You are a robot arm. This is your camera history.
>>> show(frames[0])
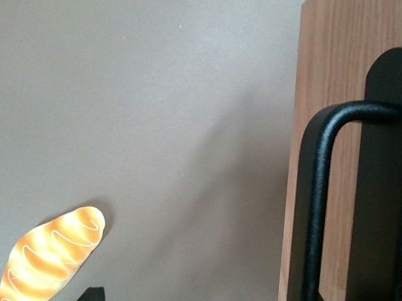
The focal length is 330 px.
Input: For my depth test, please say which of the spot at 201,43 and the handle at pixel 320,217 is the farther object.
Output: spot at 201,43
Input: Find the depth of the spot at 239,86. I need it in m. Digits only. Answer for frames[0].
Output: 0.369
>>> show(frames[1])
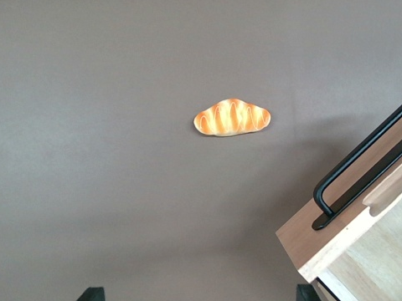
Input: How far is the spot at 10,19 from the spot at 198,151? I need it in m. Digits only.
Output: 0.416
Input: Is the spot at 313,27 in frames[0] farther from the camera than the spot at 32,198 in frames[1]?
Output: No
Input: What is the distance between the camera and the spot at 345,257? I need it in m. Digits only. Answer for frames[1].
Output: 0.380
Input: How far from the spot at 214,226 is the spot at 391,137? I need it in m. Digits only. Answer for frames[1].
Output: 0.342
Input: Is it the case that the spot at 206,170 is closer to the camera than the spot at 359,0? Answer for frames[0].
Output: No
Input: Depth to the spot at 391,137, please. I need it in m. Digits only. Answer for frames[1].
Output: 0.366
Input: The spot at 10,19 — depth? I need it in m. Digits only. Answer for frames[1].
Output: 0.628
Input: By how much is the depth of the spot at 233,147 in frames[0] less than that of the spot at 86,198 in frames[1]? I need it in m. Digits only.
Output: 0.246
